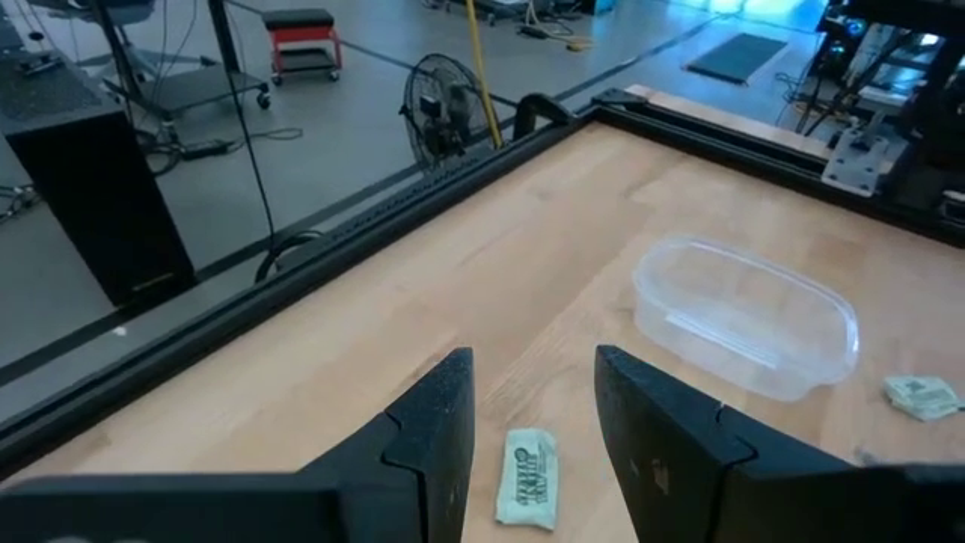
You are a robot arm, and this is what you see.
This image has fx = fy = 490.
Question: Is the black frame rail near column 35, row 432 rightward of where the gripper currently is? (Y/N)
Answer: N

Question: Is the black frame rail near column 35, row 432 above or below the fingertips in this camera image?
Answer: Below

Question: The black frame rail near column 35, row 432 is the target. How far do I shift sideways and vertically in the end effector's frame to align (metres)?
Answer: Left: 0.261 metres, then down: 0.117 metres

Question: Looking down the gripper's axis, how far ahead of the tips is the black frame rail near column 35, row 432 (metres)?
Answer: Approximately 0.126 metres

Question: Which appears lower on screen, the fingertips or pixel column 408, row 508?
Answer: Pixel column 408, row 508

